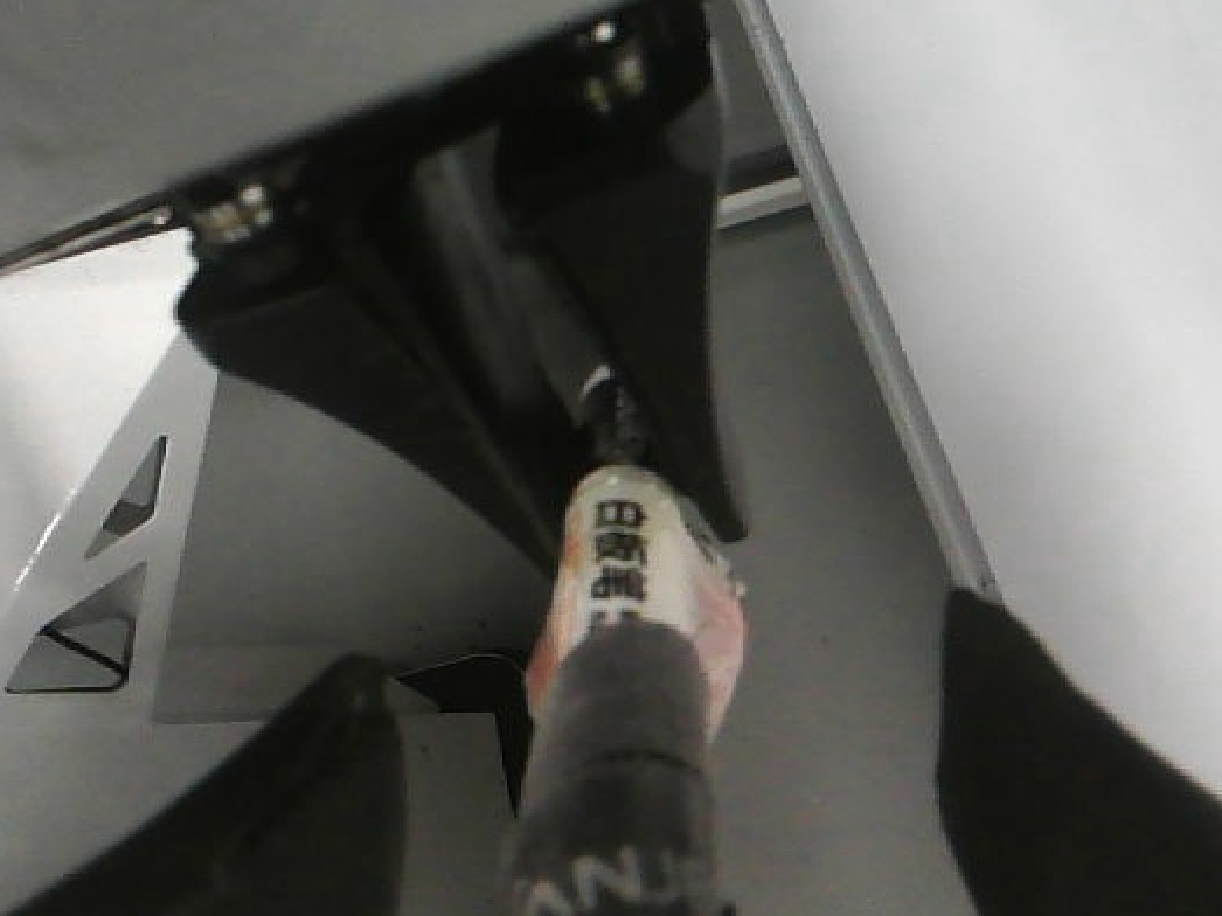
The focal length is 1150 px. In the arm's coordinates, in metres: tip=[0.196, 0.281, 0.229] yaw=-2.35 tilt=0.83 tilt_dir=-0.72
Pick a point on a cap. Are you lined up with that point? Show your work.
Cap: at (618, 821)
Going straight down, the gripper lands at: (683, 732)
Error right in the image ≈ -0.004 m
Error up in the image ≈ -0.011 m
Image right, in the arm's axes = (cos(yaw), sin(yaw)) = (cos(-2.35), sin(-2.35)) = (-0.703, -0.711)
Image up, in the arm's axes = (-sin(yaw), cos(yaw)) = (0.711, -0.703)
Move = error right * image right + error up * image up = -0.004 * (-0.703, -0.711) + (-0.011) * (0.711, -0.703) = (-0.005, 0.011) m
Target = tip + move = (0.196, 0.281) + (-0.005, 0.011) = (0.191, 0.292) m
Distance to move = sqrt((-0.005)^2 + 0.011^2) = 0.012 m
Lined up (within 0.02 m)? 0.012 < 0.02, so yes
